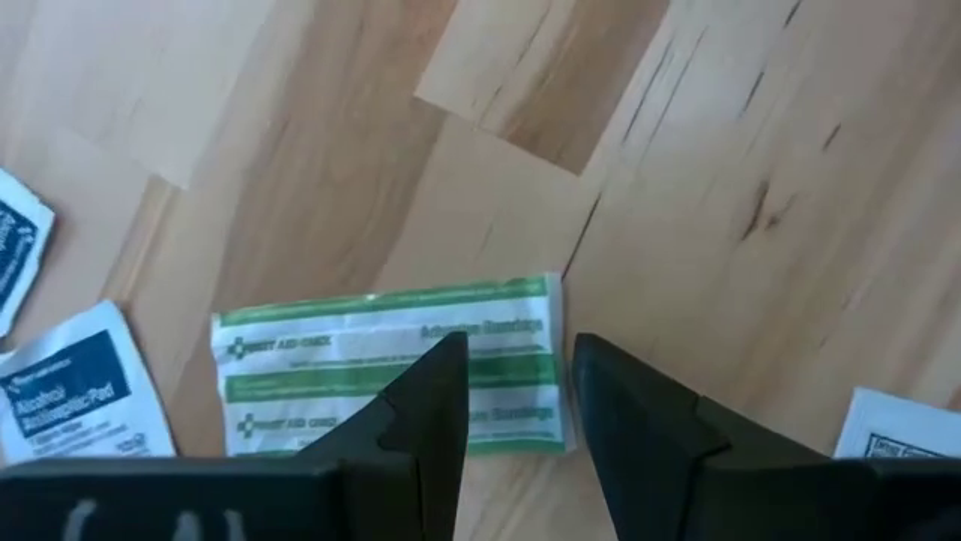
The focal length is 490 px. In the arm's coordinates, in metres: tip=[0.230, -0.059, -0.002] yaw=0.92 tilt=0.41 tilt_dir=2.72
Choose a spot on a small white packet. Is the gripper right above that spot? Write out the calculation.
Small white packet: at (81, 411)
Where the gripper would land: (529, 357)
Offset right in the image: about -0.121 m
Offset up in the image: about -0.016 m
Image right, in the arm's axes = (cos(yaw), sin(yaw)) = (cos(0.92), sin(0.92)) = (0.606, 0.796)
Image up, in the arm's axes = (-sin(yaw), cos(yaw)) = (-0.796, 0.606)
Move = offset right * image right + offset up * image up = -0.121 * (0.606, 0.796) + (-0.016) * (-0.796, 0.606) = (-0.061, -0.106) m
Goal = tip + move = (0.230, -0.059) + (-0.061, -0.106) = (0.169, -0.165) m
Length of the move = sqrt((-0.061)^2 + (-0.106)^2) = 0.122 m
Lined up (within 0.02 m)? 0.122 >= 0.02, so no
